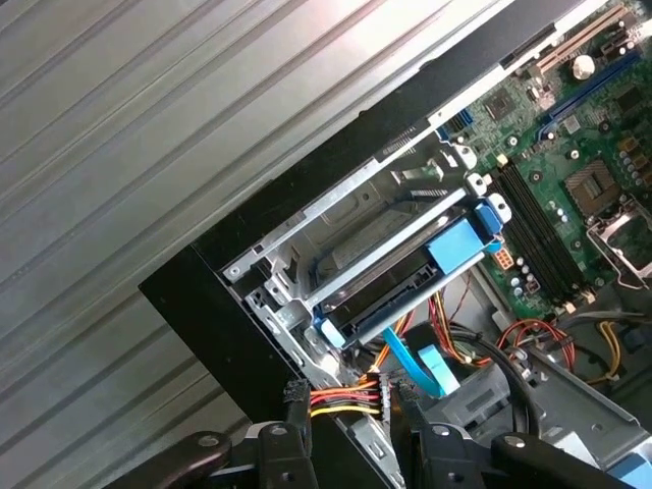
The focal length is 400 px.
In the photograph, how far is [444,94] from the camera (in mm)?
193

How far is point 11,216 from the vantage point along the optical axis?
35.8cm

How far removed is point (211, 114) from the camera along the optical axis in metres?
0.355

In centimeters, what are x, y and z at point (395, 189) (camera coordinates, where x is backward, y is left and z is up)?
(-36.8, -6.4, 5.4)

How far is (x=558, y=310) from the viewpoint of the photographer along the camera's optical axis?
37.9 cm

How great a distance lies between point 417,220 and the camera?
0.722 feet

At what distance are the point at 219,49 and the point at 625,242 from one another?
0.406 metres

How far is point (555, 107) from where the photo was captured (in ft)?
1.153

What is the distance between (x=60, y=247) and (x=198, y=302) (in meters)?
0.245

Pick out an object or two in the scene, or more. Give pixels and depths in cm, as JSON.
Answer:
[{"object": "motherboard", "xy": [569, 153], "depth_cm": 35.5}, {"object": "disk", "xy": [393, 295], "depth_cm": 22.7}]

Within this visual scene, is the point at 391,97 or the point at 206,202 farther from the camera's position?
the point at 206,202

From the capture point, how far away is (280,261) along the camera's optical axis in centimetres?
25.1

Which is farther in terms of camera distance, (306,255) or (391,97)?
(306,255)

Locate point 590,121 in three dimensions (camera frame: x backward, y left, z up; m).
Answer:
(-0.355, -0.236, 0.114)

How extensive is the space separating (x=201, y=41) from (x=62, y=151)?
0.512ft

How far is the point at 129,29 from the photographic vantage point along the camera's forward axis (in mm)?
340

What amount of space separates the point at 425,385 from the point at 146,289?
17.0 cm

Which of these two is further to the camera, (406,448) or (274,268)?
(274,268)
